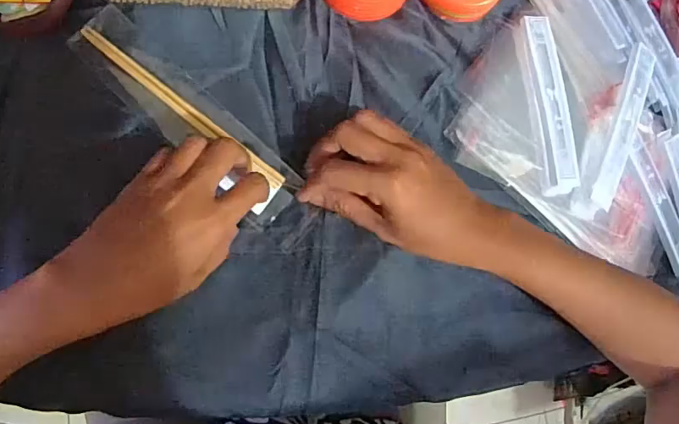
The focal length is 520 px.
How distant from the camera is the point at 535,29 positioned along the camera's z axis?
0.424 m

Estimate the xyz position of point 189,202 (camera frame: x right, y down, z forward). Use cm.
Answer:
(-8.4, -0.4, 28.7)

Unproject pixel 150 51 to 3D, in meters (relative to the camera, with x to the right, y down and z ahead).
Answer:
(-0.144, -0.121, 0.368)

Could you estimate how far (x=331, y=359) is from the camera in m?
0.348

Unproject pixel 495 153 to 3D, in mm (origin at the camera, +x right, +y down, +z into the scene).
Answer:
(126, -42, 407)

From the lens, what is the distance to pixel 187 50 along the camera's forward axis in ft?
1.234

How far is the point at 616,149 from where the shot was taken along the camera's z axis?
40.8cm

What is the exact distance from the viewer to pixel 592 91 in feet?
1.415

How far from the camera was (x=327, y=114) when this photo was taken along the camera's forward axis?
15.45 inches

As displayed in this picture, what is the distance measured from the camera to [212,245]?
297 mm

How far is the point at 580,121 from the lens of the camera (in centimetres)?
43.2

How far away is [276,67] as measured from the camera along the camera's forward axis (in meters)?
0.392
